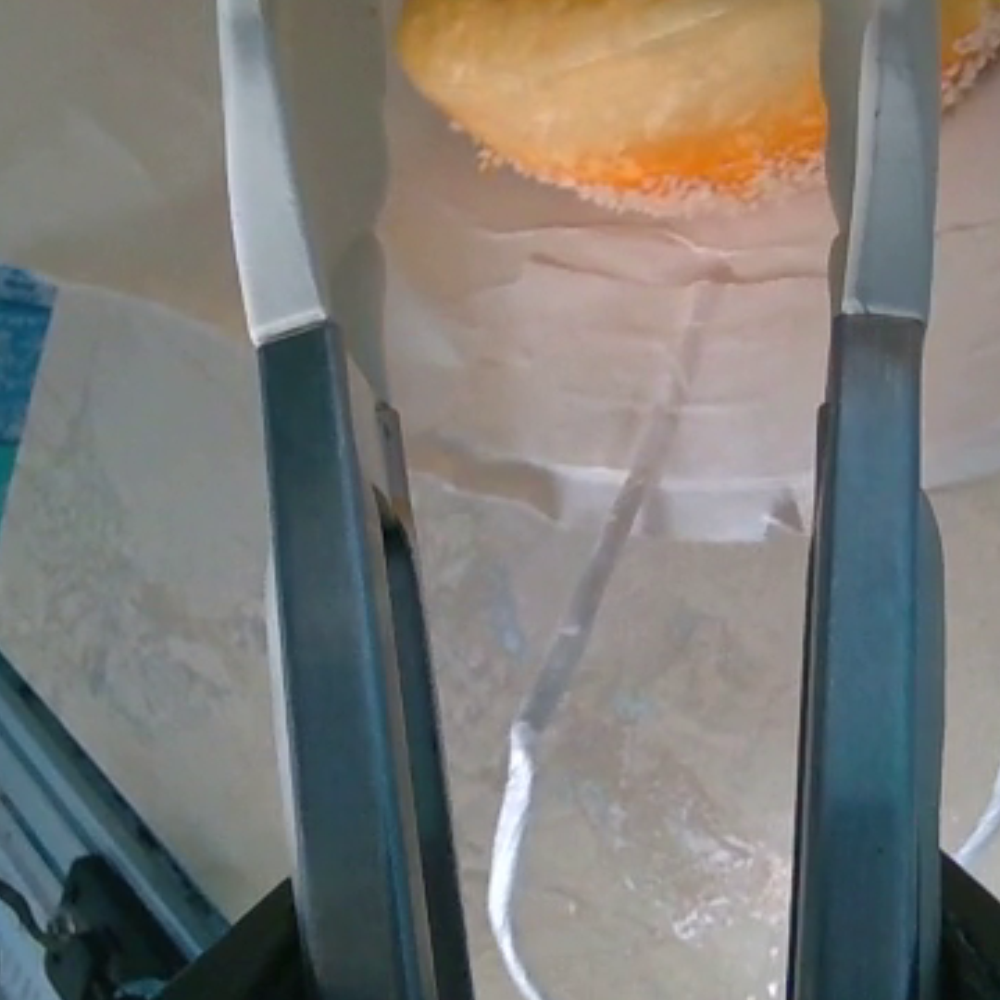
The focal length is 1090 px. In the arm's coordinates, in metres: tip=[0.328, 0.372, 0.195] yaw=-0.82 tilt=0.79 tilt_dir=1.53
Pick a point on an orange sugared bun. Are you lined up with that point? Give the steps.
Orange sugared bun: pixel (618, 34)
Where the gripper would land if lowered straight down: (625, 900)
Gap right in the image ≈ -0.040 m
Gap up in the image ≈ 0.114 m
Image right, in the arm's axes = (cos(yaw), sin(yaw)) = (cos(-0.82), sin(-0.82)) = (0.682, -0.731)
Image up, in the arm's axes = (-sin(yaw), cos(yaw)) = (0.731, 0.682)
Move = gap right * image right + gap up * image up = -0.040 * (0.682, -0.731) + 0.114 * (0.731, 0.682) = (0.056, 0.107) m
Target = tip + move = (0.328, 0.372) + (0.056, 0.107) = (0.384, 0.479) m
Distance to move = sqrt(0.056^2 + 0.107^2) = 0.121 m
Lined up (within 0.02 m)? 0.121 >= 0.02, so no
